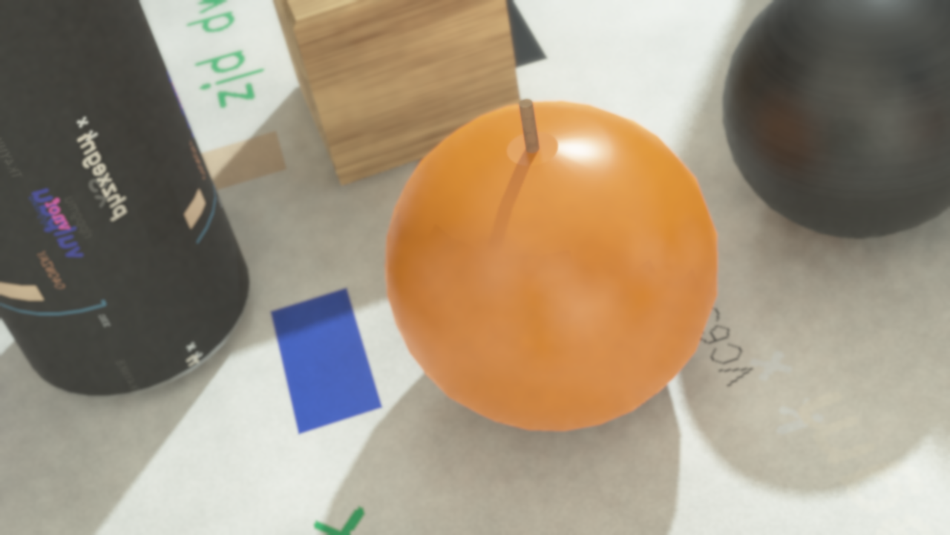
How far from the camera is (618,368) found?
0.211 meters

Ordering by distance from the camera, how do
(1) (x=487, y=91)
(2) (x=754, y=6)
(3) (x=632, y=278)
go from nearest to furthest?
1. (3) (x=632, y=278)
2. (1) (x=487, y=91)
3. (2) (x=754, y=6)

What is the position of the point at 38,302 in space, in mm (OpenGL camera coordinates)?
(-86, -7, -241)

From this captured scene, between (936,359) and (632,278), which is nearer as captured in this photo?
(632,278)

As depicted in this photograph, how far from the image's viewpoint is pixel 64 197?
0.734 ft

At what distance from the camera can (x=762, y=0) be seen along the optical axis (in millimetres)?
335

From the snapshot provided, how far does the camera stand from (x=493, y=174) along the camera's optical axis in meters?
0.212

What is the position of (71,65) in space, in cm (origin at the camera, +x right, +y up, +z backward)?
(-7.0, 3.5, -21.1)

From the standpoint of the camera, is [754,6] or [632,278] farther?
[754,6]

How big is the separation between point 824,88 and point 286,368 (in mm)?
126

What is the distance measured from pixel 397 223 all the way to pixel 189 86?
0.481ft

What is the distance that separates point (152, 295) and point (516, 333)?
0.273ft

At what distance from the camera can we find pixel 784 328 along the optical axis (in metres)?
0.253

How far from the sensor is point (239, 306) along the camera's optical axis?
0.272 m

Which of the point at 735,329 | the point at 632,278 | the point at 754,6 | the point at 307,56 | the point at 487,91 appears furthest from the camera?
the point at 754,6

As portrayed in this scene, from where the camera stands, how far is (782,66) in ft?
0.778

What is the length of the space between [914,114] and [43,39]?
0.157 m

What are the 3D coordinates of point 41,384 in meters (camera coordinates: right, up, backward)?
(-0.097, -0.026, -0.274)

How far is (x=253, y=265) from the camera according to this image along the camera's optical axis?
0.955 feet

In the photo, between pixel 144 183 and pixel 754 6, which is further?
pixel 754 6

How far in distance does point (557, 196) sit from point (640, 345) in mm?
29

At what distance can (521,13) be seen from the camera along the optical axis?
348mm

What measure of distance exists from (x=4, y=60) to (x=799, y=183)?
14.9cm
